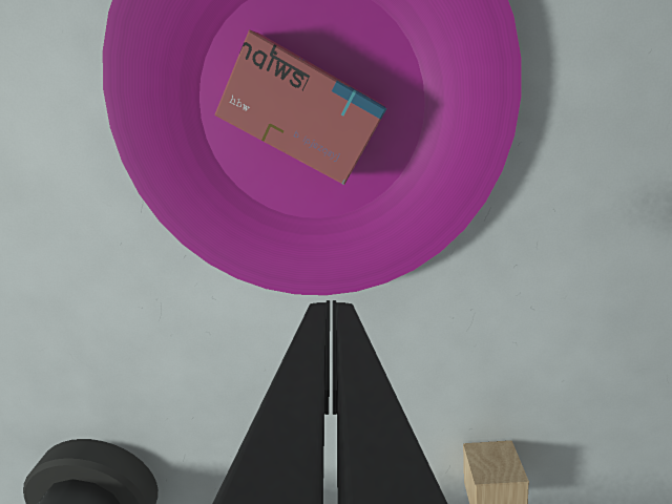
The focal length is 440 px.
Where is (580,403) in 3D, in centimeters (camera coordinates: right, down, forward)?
(15.8, 9.8, 28.3)

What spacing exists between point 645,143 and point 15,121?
1.055ft

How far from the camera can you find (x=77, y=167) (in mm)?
235

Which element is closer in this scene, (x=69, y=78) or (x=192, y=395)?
(x=69, y=78)

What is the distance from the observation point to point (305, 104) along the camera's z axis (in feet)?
0.63

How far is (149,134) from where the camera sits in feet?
0.71

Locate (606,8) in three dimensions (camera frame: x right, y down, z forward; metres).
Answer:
(0.122, -0.109, 0.197)

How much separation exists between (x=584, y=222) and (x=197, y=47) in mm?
216

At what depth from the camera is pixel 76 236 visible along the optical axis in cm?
25.1

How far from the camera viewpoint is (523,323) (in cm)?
26.1

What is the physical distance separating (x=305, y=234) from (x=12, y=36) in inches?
6.73

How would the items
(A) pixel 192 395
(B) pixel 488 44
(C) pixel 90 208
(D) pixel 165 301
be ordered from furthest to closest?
(A) pixel 192 395, (D) pixel 165 301, (C) pixel 90 208, (B) pixel 488 44

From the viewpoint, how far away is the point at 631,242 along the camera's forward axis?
0.784ft

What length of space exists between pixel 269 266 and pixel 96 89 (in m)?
0.12

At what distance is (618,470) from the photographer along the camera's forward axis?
0.30 meters

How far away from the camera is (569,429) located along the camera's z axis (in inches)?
11.47

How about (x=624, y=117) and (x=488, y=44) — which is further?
(x=624, y=117)
